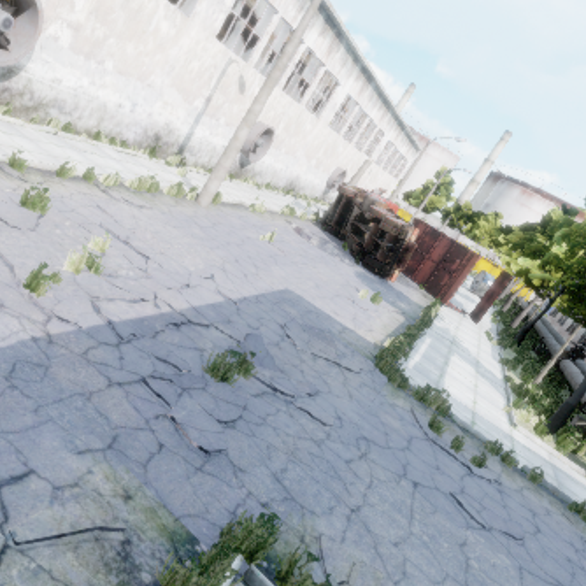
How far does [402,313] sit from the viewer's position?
21.8 m

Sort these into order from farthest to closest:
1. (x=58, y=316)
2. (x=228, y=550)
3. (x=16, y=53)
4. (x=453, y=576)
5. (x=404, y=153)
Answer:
(x=404, y=153) > (x=16, y=53) > (x=453, y=576) > (x=58, y=316) > (x=228, y=550)

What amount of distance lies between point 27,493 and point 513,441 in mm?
12785

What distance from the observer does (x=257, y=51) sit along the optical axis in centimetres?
2495

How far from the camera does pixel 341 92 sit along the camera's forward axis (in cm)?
3691

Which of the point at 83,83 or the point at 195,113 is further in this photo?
the point at 195,113

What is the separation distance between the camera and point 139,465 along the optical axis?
18.6ft

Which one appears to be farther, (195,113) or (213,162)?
(213,162)

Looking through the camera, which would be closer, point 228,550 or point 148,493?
point 228,550

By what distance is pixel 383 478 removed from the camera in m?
8.80

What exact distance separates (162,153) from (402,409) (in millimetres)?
15965

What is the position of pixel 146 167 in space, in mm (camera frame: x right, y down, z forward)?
(-5432, -4644, 19760)

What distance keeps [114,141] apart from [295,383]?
1325cm

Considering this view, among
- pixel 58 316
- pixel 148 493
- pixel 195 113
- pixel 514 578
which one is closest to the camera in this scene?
pixel 148 493

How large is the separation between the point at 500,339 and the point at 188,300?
22.1 m

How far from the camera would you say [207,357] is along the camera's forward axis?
347 inches

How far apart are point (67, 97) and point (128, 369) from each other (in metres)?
13.0

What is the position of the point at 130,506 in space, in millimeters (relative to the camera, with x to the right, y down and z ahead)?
(-1503, 1923, 5132)

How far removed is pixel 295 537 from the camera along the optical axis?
20.6ft

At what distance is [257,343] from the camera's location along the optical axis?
33.2 feet

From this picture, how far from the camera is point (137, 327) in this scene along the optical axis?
27.1 ft

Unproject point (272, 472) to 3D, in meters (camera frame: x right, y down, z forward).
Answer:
(-0.30, 2.15, 7.09)

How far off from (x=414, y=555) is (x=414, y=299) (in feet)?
68.0
